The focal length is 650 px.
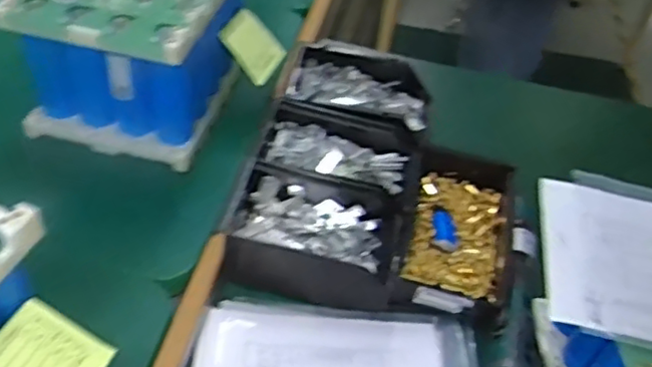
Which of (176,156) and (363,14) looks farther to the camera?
(363,14)

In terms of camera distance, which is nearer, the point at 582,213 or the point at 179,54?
the point at 582,213

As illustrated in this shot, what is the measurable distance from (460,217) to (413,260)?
8.2 cm

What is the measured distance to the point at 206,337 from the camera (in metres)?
0.579

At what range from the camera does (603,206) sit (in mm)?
543

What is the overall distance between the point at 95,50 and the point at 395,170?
0.332 metres

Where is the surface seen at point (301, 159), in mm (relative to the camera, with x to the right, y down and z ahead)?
(-27, -26, 711)

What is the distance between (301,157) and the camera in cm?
71.1

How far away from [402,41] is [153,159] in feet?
4.651

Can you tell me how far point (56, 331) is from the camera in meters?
0.440

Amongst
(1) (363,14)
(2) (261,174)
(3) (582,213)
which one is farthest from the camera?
(1) (363,14)

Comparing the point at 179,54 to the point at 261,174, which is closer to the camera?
the point at 179,54

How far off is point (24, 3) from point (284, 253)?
332 mm

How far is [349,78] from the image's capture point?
82.9cm

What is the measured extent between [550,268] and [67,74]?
47.6cm

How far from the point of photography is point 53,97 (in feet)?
2.199

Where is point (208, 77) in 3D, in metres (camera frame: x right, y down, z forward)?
(-0.124, -0.111, 0.686)

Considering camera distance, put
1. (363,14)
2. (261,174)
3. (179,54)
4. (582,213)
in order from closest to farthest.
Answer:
1. (582,213)
2. (179,54)
3. (261,174)
4. (363,14)

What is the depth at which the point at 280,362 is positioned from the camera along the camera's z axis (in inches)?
22.83

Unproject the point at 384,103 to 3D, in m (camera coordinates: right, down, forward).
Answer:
(0.071, -0.097, 0.794)

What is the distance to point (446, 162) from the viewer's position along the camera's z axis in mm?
718

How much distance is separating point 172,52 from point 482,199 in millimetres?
355

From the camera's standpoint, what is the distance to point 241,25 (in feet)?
2.406
